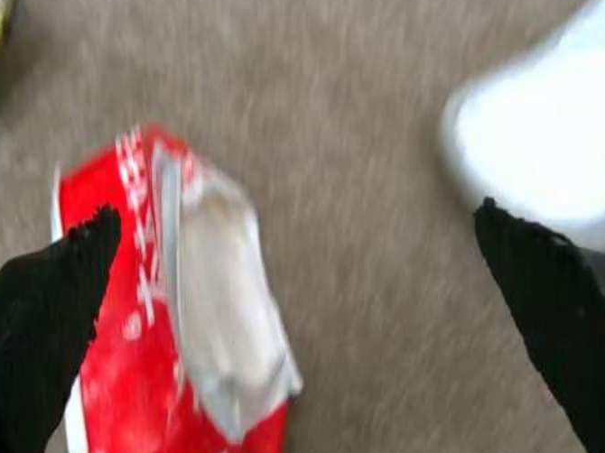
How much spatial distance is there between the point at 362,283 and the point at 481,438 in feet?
0.272

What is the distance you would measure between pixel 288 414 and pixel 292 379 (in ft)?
0.054

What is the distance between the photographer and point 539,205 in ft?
0.791

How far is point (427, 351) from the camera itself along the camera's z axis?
0.242 meters

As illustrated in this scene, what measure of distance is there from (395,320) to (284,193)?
0.086m

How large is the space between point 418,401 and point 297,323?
70mm

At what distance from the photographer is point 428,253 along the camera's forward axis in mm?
261

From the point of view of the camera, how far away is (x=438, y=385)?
0.769ft

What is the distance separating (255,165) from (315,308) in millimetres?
79

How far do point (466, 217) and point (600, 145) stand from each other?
0.072 metres

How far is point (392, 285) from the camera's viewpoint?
0.256 metres

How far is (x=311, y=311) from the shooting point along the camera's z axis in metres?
0.252

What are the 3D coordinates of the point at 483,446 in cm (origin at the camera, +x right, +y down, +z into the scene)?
(8.8, 8.1, 22.3)

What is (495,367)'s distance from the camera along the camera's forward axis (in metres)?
0.237

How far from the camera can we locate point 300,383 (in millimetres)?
229

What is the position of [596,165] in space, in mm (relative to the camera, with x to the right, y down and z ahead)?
(157, -25, 248)

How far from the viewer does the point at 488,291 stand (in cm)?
25.1

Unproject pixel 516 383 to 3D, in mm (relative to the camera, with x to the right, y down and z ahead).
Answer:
(109, 60, 234)
